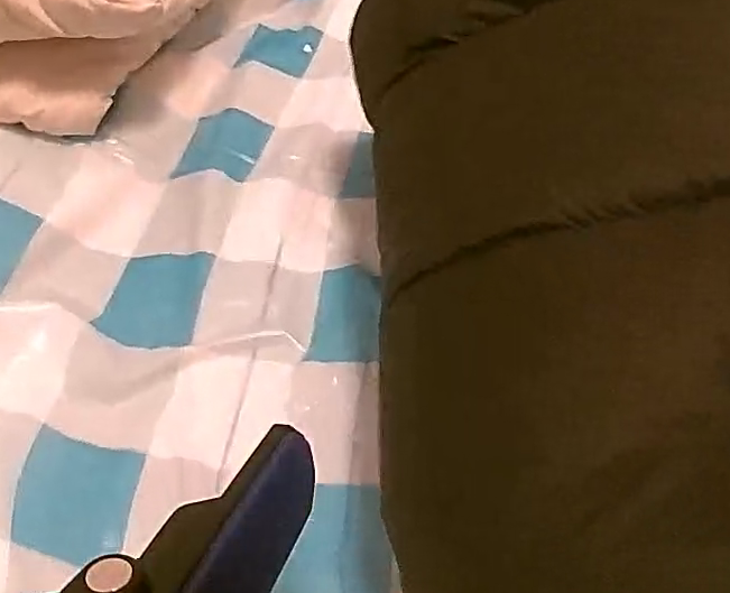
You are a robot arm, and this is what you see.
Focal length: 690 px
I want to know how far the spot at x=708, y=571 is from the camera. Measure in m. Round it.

0.10 meters, roughly.

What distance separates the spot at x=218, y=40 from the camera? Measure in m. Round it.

Looks like 0.48 meters.

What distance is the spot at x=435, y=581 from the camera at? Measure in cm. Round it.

14 centimeters.

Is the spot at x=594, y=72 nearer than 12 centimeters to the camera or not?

no

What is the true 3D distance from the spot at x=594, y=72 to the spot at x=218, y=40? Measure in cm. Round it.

About 36 centimeters.

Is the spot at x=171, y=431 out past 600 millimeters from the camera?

no

